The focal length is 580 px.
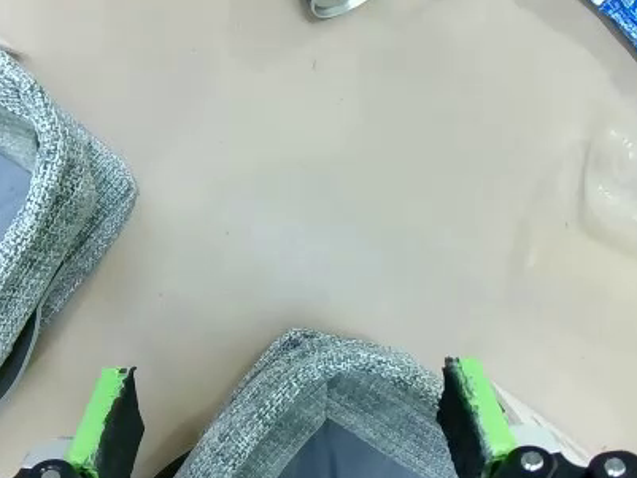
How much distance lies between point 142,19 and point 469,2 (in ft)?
0.615

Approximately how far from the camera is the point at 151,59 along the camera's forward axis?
0.268m

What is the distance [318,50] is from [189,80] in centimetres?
6.9

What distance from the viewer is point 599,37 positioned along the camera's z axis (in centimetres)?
33.4

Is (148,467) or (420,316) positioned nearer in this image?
(148,467)

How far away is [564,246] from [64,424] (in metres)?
0.279

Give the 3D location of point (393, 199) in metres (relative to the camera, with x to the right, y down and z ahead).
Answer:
(0.038, -0.020, 0.288)

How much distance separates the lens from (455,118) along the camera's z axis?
301 millimetres

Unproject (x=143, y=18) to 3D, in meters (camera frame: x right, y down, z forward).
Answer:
(-0.089, -0.113, 0.269)

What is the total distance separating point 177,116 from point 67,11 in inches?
3.31

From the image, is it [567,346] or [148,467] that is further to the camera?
[567,346]

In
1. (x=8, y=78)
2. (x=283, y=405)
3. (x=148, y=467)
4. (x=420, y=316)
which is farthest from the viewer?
(x=420, y=316)

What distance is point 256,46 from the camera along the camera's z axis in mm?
280

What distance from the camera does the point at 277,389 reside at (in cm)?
18.5

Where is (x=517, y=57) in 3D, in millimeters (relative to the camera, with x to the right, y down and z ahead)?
(119, -106, 315)

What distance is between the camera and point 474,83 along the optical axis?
30.6cm

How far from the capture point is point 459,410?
0.405ft

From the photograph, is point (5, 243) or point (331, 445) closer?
point (5, 243)

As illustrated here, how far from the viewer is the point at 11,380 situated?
0.232 metres

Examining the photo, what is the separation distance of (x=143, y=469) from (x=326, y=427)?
0.290ft

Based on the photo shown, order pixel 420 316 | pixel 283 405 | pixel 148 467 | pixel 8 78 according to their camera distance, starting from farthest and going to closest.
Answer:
pixel 420 316 > pixel 148 467 > pixel 283 405 > pixel 8 78

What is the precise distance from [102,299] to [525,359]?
220 mm

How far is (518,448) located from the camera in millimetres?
101
